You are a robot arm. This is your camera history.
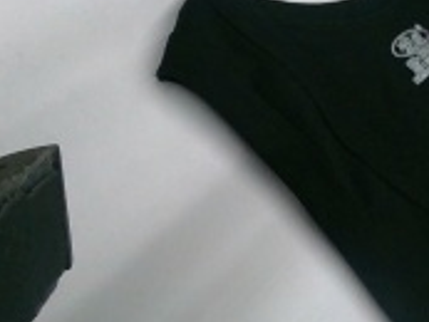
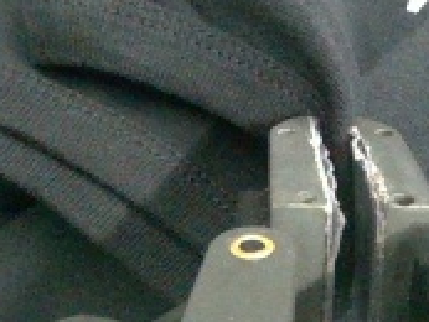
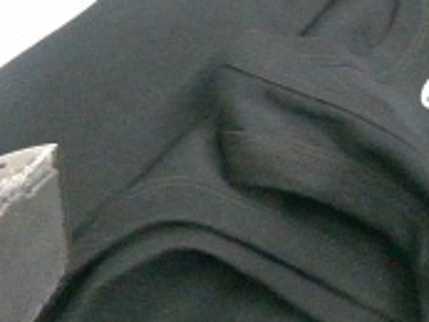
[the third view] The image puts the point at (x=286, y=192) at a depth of 0.18 meters.
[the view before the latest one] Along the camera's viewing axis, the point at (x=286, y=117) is 0.11 meters out.
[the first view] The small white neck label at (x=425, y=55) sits 0.23 meters from the camera.
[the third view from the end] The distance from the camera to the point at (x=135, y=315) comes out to 0.17 meters.
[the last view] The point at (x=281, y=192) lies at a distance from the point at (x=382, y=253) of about 0.04 meters.
